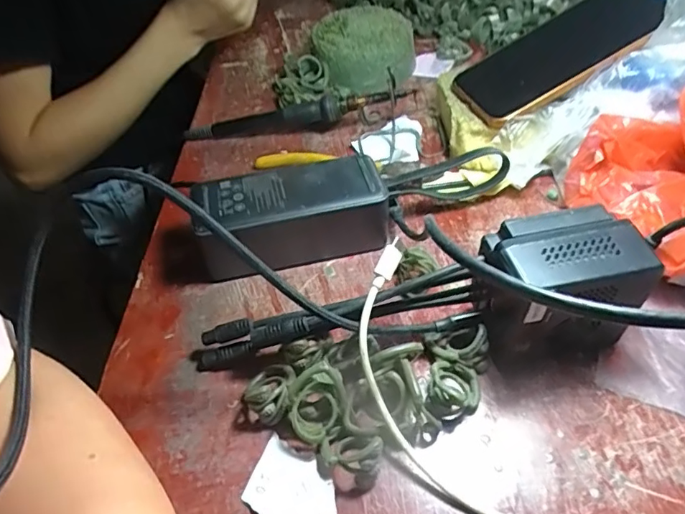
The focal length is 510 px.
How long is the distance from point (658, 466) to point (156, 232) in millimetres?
364

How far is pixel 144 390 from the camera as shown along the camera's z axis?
308 mm

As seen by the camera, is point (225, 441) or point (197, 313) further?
point (197, 313)

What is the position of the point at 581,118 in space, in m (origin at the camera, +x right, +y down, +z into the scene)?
(0.184, -0.107, 0.396)

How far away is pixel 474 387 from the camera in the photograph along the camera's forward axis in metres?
0.30

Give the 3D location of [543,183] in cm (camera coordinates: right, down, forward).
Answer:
(16.6, -6.1, 42.5)

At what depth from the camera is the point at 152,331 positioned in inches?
13.32

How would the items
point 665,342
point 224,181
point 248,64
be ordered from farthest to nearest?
point 248,64, point 224,181, point 665,342

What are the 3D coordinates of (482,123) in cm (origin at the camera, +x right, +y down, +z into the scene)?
(11.3, -10.8, 41.6)

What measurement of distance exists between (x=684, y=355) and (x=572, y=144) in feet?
0.58

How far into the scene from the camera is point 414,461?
0.896 feet

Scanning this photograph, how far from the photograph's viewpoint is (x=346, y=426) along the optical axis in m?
0.28

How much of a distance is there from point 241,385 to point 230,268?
95mm

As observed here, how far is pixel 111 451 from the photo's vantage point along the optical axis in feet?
0.75

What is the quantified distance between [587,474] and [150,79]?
21.80 inches

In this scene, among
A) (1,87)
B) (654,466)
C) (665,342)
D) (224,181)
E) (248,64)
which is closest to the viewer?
(654,466)

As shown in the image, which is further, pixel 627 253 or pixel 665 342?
pixel 665 342

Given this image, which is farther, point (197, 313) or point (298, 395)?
point (197, 313)

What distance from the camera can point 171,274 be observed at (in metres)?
0.38

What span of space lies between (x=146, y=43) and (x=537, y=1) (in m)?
0.43

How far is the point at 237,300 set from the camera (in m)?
0.36

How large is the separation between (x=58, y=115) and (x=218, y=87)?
0.561 ft

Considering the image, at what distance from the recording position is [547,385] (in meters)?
0.30
